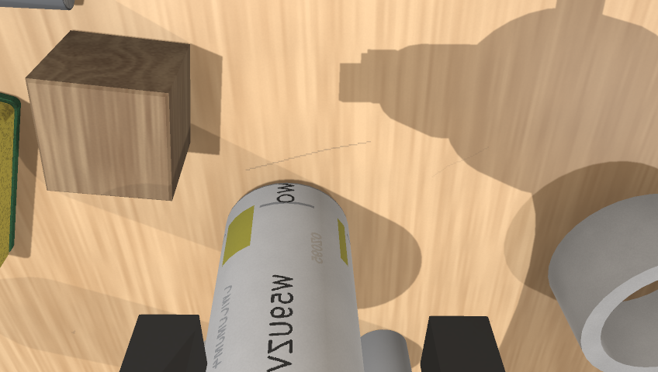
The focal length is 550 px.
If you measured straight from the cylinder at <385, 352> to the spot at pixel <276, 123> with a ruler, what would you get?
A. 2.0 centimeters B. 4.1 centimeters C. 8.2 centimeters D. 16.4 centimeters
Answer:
D
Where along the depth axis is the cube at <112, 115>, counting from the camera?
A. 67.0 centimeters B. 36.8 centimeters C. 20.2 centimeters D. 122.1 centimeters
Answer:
C
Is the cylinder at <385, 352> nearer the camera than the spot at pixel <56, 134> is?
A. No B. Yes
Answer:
A
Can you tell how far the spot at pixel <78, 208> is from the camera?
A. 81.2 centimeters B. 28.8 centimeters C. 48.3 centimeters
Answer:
B
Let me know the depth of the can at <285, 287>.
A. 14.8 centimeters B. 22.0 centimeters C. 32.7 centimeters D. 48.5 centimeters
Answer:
B
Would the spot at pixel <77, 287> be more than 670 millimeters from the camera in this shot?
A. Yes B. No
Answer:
B
